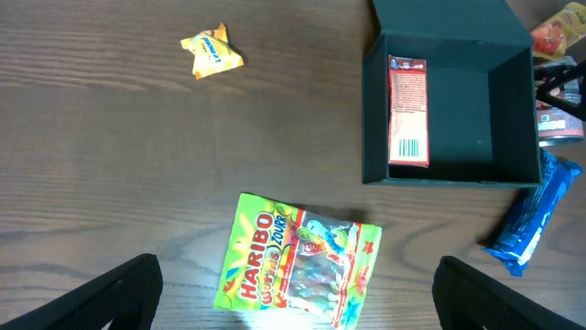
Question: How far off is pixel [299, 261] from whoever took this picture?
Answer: 36.5 centimetres

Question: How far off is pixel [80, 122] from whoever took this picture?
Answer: 39.2 centimetres

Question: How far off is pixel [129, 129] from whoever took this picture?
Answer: 39.6 centimetres

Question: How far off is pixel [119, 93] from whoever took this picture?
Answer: 40.0 centimetres

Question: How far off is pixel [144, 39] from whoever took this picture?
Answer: 41.2 centimetres

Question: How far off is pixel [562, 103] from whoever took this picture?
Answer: 33.8 centimetres

